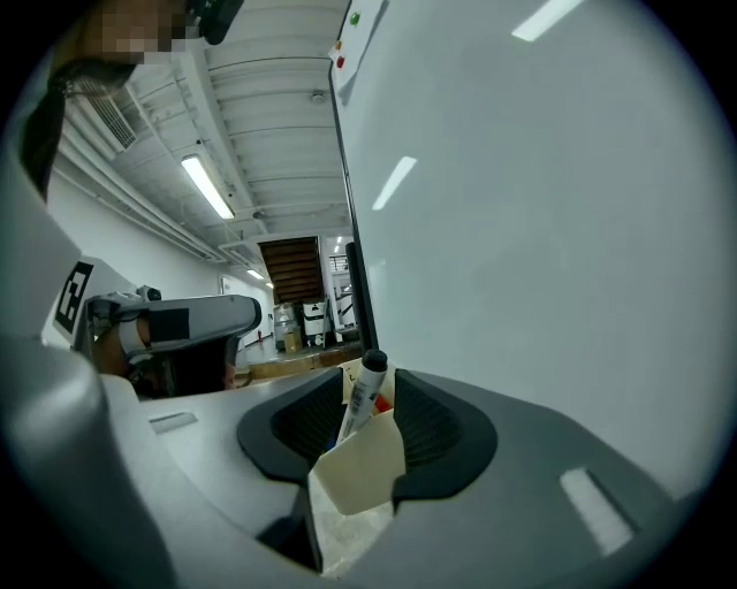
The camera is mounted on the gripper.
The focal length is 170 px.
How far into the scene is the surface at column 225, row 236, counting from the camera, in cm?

275 centimeters

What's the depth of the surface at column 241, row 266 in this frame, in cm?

382 centimeters

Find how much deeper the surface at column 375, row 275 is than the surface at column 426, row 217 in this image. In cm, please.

10 centimeters

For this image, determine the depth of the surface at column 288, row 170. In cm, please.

185 centimeters

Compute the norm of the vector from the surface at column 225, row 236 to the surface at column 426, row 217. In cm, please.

402 centimeters

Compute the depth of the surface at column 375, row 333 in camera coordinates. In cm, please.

23 centimeters

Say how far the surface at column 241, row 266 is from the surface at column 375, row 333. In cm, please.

489 centimeters

